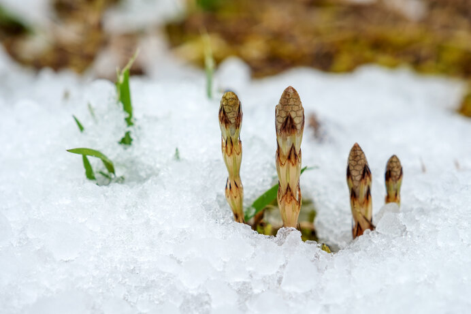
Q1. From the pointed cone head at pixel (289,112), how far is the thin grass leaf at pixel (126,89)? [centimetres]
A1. Estimated: 9.2 centimetres.

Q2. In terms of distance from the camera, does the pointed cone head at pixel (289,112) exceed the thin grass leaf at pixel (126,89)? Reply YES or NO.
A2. NO

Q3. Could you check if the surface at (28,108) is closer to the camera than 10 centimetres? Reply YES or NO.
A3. NO

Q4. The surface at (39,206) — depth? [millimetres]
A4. Somewhere near 247 millimetres.

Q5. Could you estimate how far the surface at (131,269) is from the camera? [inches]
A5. The surface at (131,269) sits about 9.0 inches away.

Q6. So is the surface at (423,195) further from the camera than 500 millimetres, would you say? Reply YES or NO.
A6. NO

